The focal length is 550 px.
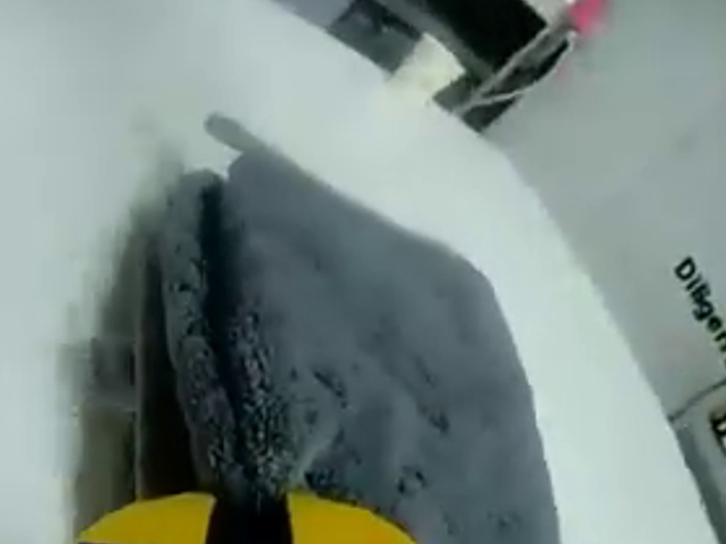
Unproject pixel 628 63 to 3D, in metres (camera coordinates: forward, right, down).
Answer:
(2.352, 1.354, -0.965)

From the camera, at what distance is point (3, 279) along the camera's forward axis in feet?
0.46

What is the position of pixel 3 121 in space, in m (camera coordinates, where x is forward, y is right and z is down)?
(0.163, -0.127, -0.055)

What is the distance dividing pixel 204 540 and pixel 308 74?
0.46 metres

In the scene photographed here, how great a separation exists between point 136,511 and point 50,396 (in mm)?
66

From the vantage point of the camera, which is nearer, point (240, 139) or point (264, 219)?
point (264, 219)

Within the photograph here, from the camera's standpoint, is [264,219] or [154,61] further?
[154,61]

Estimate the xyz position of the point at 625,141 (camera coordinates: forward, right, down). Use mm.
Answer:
(2395, 1293, -587)

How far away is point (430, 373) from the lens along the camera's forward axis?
8.15 inches

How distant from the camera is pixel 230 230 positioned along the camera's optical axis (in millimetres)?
165

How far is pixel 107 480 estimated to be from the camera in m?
0.14

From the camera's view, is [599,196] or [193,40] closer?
[193,40]

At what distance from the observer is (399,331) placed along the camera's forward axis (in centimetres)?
20.6

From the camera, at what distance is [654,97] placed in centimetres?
232.0

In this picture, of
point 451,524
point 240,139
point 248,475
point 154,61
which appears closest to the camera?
point 248,475

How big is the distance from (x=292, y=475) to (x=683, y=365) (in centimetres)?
260.9

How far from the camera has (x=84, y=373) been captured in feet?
0.50

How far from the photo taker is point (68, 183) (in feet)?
0.59

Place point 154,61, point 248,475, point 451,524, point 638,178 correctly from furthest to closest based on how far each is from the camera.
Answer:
1. point 638,178
2. point 154,61
3. point 451,524
4. point 248,475

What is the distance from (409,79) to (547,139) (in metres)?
2.10

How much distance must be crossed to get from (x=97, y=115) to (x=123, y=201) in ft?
0.15

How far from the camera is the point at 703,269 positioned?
87.61 inches

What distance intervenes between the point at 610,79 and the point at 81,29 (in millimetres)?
2690
